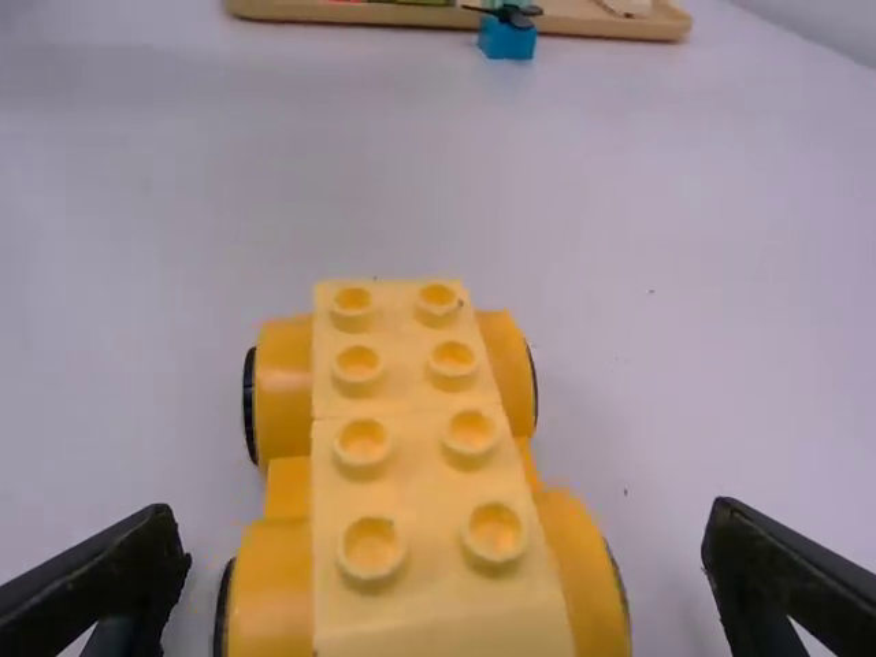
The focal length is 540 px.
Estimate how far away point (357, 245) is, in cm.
18.9
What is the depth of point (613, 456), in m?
0.132
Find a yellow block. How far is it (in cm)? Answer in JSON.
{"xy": [400, 348], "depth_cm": 9.7}
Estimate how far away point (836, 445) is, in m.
0.140
